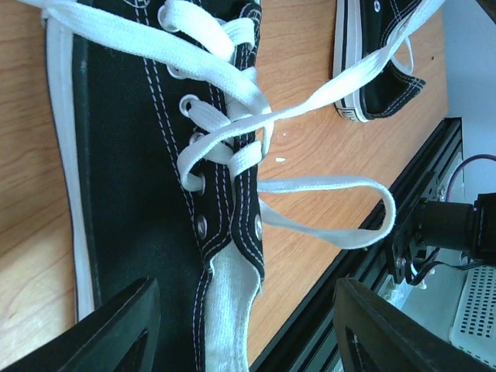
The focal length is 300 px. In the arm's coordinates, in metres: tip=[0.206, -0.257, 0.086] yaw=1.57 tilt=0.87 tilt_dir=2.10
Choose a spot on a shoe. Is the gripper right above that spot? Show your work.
Shoe: pixel (367, 23)
Going straight down, the gripper lands at: (152, 259)
Gap right in the picture: about 0.180 m
Gap up in the picture: about 0.161 m
Picture right, in the arm's axes = (cos(yaw), sin(yaw)) = (cos(1.57), sin(1.57)) = (0.001, 1.000)
Picture up, in the arm's axes = (-sin(yaw), cos(yaw)) = (-1.000, 0.001)
Move = gap right * picture right + gap up * picture up = 0.180 * (0.001, 1.000) + 0.161 * (-1.000, 0.001) = (-0.161, 0.180) m
Target = tip + move = (0.206, -0.257) + (-0.161, 0.180) = (0.045, -0.077) m
Distance to move = sqrt((-0.161)^2 + 0.180^2) = 0.241 m
Lined up (within 0.02 m)? 0.241 >= 0.02, so no
